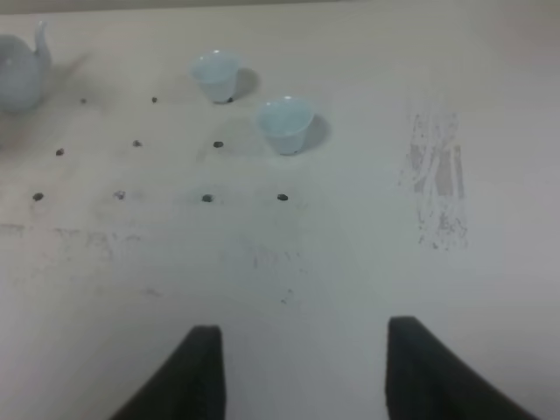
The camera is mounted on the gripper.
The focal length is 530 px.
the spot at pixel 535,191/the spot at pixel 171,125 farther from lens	spot at pixel 171,125
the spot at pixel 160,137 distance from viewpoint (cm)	56.7
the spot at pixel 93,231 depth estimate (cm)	49.1
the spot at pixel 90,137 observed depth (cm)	58.0
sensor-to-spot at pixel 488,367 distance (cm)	37.1
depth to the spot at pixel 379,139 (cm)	52.8
